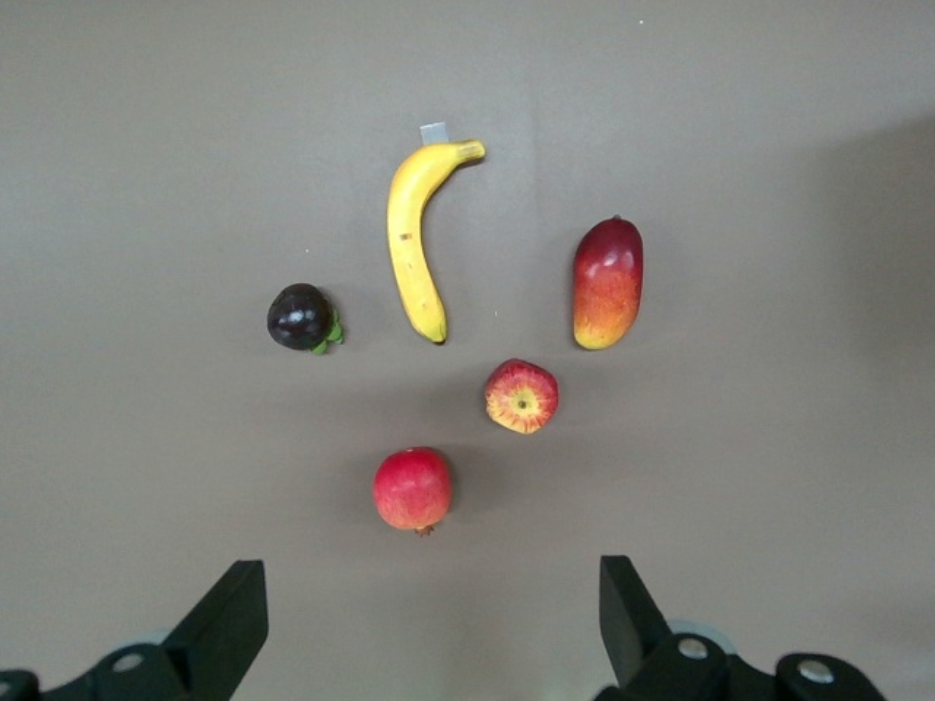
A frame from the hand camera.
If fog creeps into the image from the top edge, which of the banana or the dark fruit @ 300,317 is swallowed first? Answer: the banana
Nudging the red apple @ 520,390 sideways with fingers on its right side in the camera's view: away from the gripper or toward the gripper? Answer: toward the gripper
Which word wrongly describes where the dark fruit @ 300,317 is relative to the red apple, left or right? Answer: right
